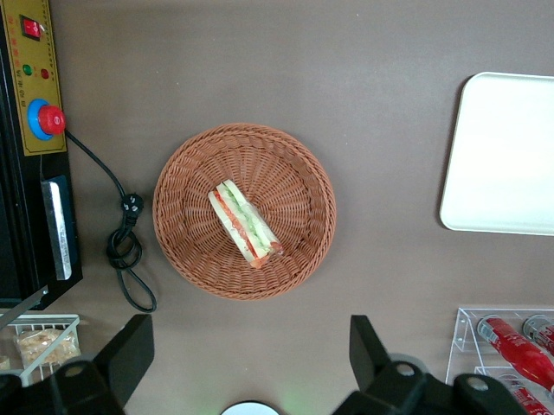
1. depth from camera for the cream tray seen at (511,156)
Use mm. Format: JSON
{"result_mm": 572}
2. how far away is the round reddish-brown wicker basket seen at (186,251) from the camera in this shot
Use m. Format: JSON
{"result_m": 0.579}
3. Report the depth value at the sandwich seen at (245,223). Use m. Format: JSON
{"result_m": 0.504}
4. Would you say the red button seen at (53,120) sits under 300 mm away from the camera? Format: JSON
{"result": false}
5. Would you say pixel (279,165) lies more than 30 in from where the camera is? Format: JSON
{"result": false}
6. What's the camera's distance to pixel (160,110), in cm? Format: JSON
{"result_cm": 54.8}
